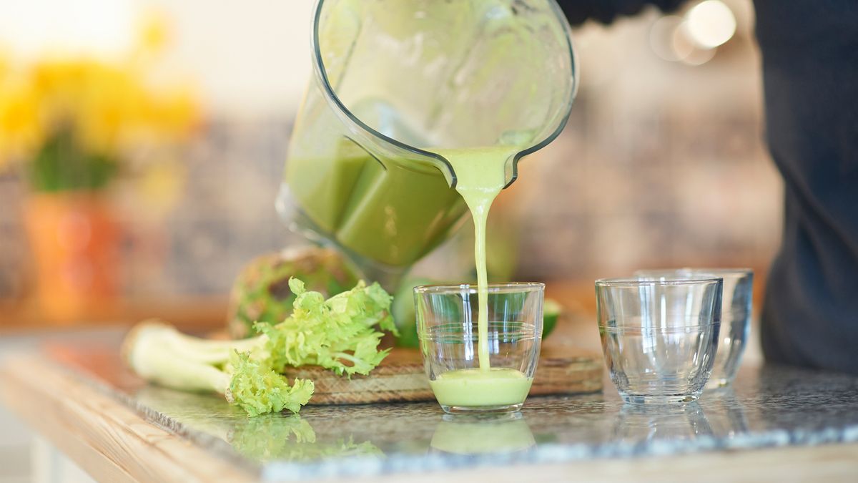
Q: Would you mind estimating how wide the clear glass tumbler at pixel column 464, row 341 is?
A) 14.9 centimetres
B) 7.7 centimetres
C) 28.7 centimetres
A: B)
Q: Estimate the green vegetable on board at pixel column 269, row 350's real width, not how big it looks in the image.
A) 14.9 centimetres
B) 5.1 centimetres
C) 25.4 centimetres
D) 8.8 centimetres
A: D)
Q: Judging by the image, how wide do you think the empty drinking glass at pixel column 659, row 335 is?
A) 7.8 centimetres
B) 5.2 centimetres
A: A)
